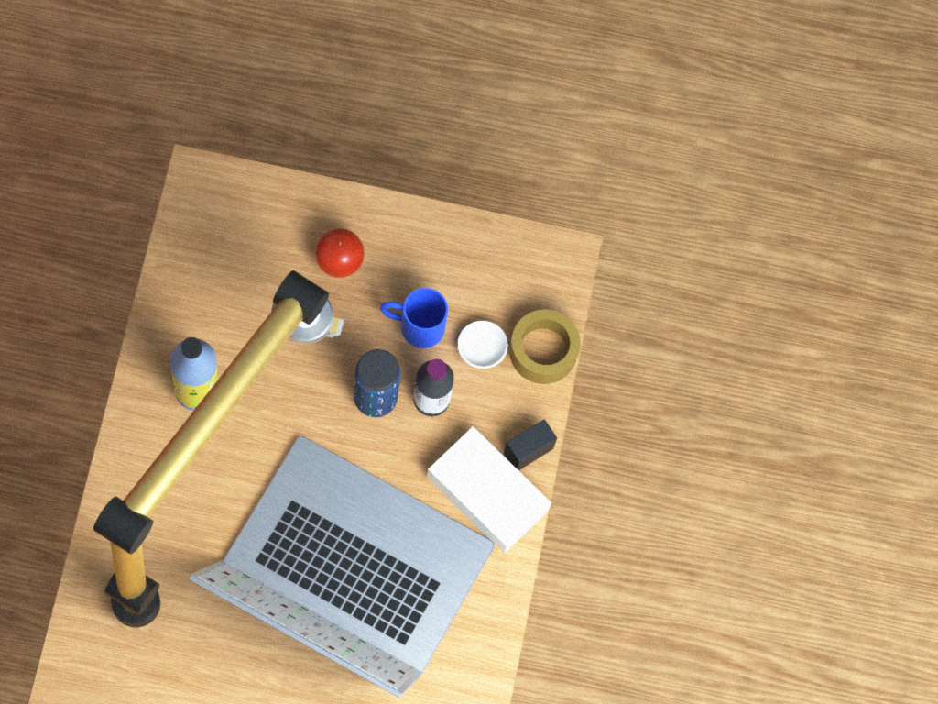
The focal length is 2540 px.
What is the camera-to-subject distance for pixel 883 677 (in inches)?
181.26

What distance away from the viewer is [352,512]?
12.840 ft

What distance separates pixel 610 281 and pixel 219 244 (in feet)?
3.32

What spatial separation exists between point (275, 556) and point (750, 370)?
124.4 centimetres

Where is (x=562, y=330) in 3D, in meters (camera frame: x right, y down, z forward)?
(0.148, -0.034, 4.007)

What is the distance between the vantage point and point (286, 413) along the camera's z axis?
3.97 m

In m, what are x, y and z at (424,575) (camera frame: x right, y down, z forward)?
(-0.068, 0.342, 3.889)

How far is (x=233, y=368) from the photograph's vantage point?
139.83 inches

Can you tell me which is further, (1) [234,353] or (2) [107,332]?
(2) [107,332]

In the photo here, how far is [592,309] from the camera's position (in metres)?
4.79

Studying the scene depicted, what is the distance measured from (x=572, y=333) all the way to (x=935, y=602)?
107.7 centimetres

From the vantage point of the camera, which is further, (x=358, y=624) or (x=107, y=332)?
(x=107, y=332)

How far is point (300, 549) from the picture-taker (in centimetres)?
388.9

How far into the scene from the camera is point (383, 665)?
12.272ft

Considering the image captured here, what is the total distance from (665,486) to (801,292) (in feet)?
1.54

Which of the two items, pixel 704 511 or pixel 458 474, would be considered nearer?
pixel 458 474

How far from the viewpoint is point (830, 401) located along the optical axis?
476.2cm

